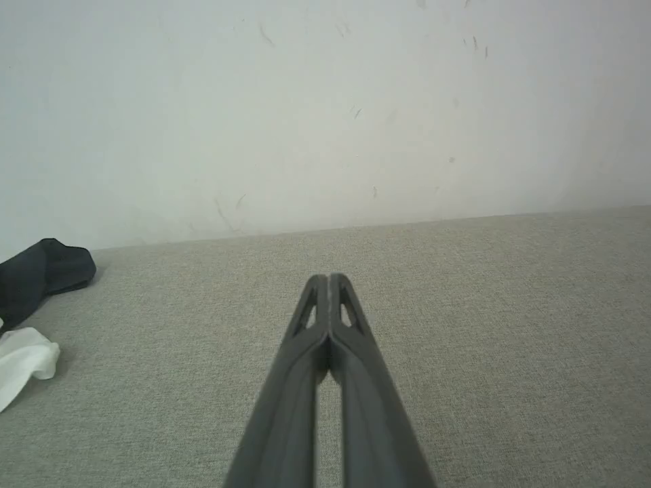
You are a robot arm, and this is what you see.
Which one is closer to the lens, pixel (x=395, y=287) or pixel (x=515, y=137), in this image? pixel (x=395, y=287)
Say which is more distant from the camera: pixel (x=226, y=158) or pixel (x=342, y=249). pixel (x=226, y=158)
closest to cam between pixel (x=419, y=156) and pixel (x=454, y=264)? pixel (x=454, y=264)
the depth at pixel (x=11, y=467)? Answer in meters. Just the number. 0.210
